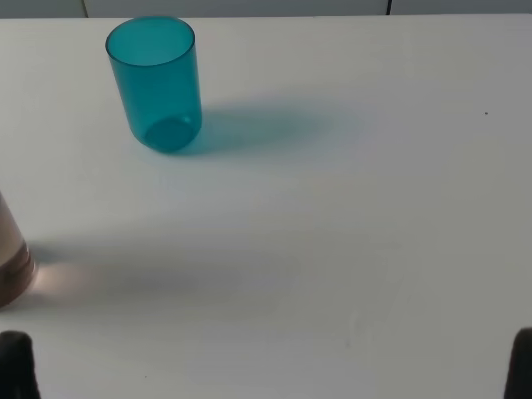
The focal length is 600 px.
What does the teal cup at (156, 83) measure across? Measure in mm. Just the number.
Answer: 63
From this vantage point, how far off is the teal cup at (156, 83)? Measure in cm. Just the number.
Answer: 47.3
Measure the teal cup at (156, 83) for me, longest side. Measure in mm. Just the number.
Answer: 113
